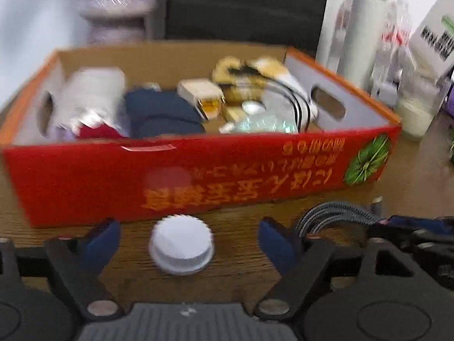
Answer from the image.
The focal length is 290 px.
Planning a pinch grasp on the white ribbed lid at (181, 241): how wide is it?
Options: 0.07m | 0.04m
0.04m

